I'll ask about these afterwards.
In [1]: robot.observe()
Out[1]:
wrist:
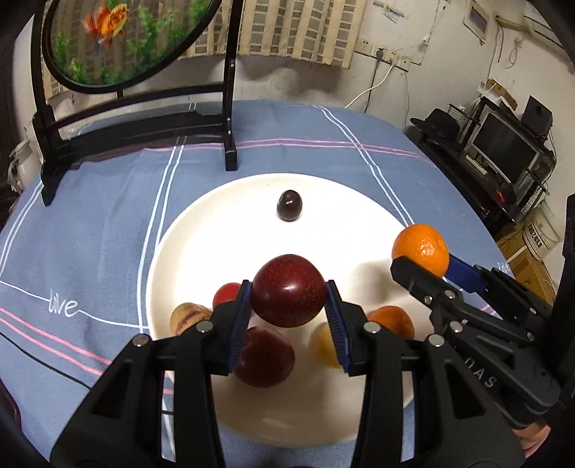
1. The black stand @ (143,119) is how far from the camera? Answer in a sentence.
From where the picture was taken, the black stand @ (143,119) is about 10.1 in away.
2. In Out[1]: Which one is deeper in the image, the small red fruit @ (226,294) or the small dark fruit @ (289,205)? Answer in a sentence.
Comparing the small dark fruit @ (289,205) with the small red fruit @ (226,294), the object at greater depth is the small dark fruit.
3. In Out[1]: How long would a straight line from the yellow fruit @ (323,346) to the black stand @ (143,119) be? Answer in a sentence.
The yellow fruit @ (323,346) and the black stand @ (143,119) are 14.6 in apart.
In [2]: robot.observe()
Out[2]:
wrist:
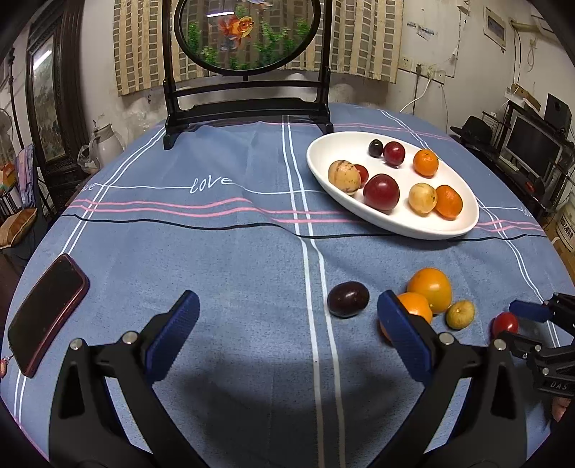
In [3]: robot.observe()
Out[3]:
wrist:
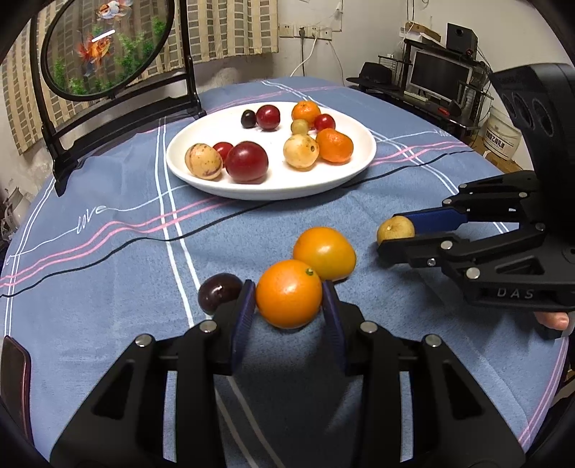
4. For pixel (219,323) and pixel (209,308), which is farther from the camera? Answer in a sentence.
Between pixel (219,323) and pixel (209,308), the greater distance from the camera belongs to pixel (209,308).
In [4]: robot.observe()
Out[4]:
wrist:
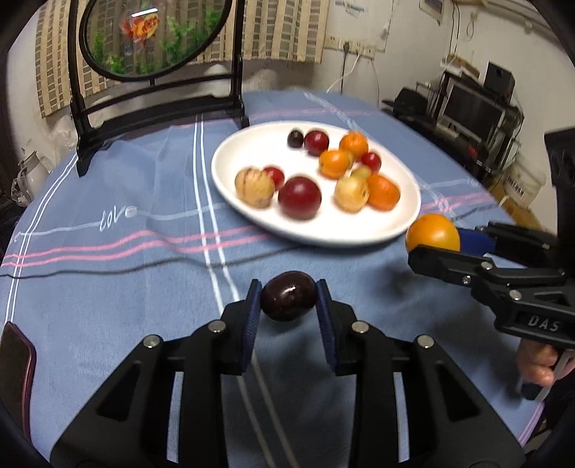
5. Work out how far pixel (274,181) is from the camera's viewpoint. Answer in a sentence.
In this image, the depth of pixel (274,181) is roughly 9.0 in.
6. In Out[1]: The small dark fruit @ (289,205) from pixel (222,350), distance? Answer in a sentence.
The segment joining the small dark fruit @ (289,205) and pixel (222,350) has a length of 6.8 in.
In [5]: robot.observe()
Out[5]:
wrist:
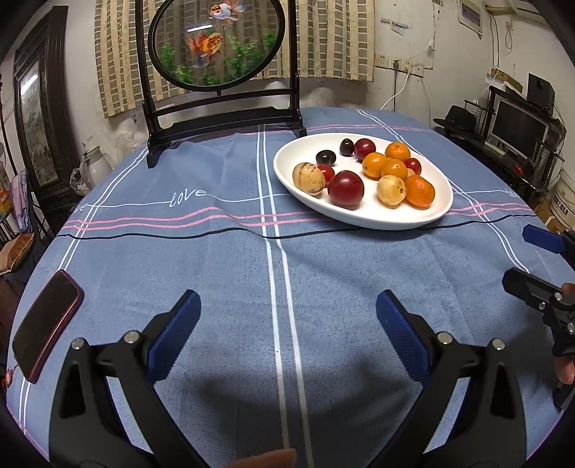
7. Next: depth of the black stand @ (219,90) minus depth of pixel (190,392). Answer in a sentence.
The depth gap between pixel (190,392) and the farther black stand @ (219,90) is 11.4 in.
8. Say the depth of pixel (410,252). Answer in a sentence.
Seen from the camera, pixel (410,252) lies at a depth of 7.8 in.
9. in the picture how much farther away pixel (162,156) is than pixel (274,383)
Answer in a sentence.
Relative to pixel (274,383), pixel (162,156) is further back by 11.7 in.
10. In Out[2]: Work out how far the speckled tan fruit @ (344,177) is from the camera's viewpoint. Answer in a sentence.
The range from the camera to the speckled tan fruit @ (344,177) is 8.9 in.
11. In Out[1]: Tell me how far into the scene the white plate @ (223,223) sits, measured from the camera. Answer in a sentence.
The z-distance from the camera to the white plate @ (223,223) is 8.2 in.
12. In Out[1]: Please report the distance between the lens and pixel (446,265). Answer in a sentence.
The estimated depth of pixel (446,265) from the camera is 4.8 in.
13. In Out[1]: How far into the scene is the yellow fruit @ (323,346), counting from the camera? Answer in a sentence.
In camera coordinates, the yellow fruit @ (323,346) has a depth of 5.4 in.
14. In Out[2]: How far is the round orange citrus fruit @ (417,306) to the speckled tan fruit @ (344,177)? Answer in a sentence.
The estimated distance from the speckled tan fruit @ (344,177) to the round orange citrus fruit @ (417,306) is 5.9 in.
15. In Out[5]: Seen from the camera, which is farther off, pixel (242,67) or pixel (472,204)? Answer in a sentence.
Comparing how far pixel (242,67) and pixel (472,204) are from the camera, the farther is pixel (242,67).
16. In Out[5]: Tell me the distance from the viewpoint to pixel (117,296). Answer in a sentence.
Pixel (117,296) is at a depth of 6.6 in.
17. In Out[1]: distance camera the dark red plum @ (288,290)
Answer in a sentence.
Relative to the camera, the dark red plum @ (288,290) sits at a depth of 3.9 in.
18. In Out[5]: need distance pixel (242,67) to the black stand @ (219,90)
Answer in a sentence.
Pixel (242,67) and the black stand @ (219,90) are 2.8 in apart.
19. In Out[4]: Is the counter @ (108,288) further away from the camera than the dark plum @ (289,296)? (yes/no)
yes
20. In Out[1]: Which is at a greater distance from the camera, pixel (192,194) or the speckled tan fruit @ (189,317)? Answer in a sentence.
Between pixel (192,194) and the speckled tan fruit @ (189,317), the object deeper in the scene is pixel (192,194).
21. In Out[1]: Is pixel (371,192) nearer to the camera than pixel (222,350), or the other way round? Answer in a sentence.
Of the two, pixel (222,350) and pixel (371,192), the one nearest the camera is pixel (222,350).
